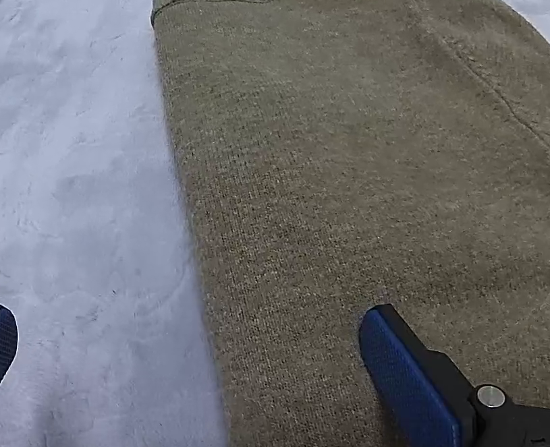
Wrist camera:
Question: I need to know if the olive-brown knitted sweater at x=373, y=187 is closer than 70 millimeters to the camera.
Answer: no

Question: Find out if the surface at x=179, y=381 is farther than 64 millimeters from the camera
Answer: yes

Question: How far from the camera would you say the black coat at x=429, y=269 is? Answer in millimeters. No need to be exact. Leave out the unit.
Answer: not found

